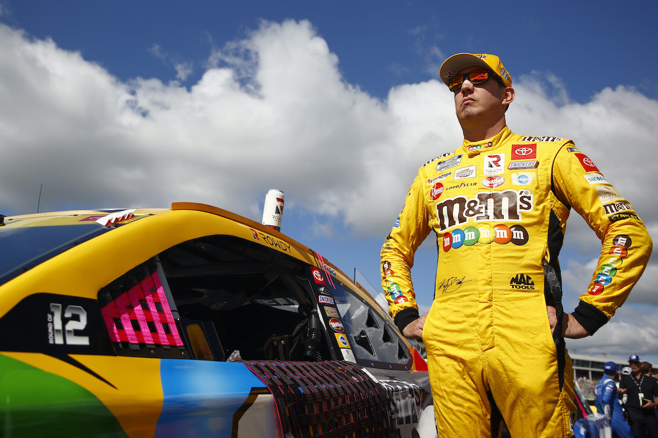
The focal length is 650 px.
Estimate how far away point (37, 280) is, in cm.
129.3
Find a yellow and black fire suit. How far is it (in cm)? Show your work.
Pixel: (508, 277)
Edges: (484, 435), (526, 138)
Size in pixels = sqrt((526 - 484)**2 + (435 - 138)**2) = 300 px
True size ~ 79.6 cm
Distance = focal length * true size / size in pixels = 650 * 79.6 / 300 = 172.5 cm
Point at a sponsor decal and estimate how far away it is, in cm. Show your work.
Pixel: (484, 207)
Edges: (436, 215), (533, 201)
Size in pixels = sqrt((533 - 436)**2 + (215 - 201)**2) = 98 px
True size ~ 27.1 cm
Distance = focal length * true size / size in pixels = 650 * 27.1 / 98 = 179.7 cm
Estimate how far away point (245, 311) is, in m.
2.834
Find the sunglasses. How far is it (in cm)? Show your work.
Pixel: (470, 76)
Edges: (448, 84), (492, 71)
Size in pixels = sqrt((492 - 448)**2 + (84 - 71)**2) = 46 px
True size ~ 13.8 cm
Distance = focal length * true size / size in pixels = 650 * 13.8 / 46 = 195.0 cm
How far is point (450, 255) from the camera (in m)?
1.827
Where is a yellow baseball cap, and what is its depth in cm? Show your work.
Pixel: (474, 60)
Edges: (441, 64), (508, 72)
Size in pixels = sqrt((508 - 441)**2 + (72 - 64)**2) = 67 px
True size ~ 20.7 cm
Distance = focal length * true size / size in pixels = 650 * 20.7 / 67 = 200.8 cm
